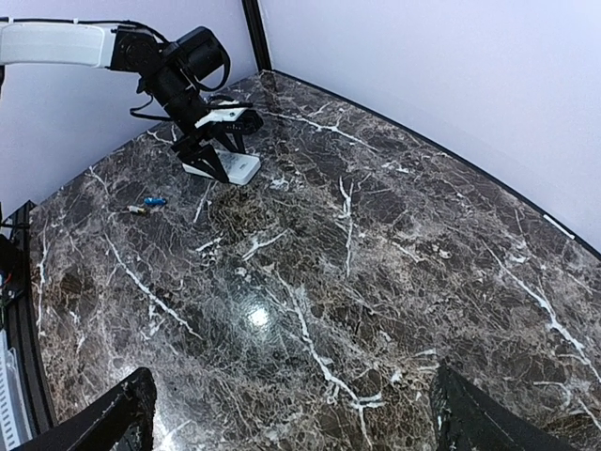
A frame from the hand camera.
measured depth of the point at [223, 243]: 43.3cm
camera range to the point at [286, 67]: 76.9cm
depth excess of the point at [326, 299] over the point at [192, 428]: 7.8cm
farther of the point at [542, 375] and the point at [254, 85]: the point at [254, 85]
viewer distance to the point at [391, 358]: 30.4cm
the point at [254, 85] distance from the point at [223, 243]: 47.8cm
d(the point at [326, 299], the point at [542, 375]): 26.9cm
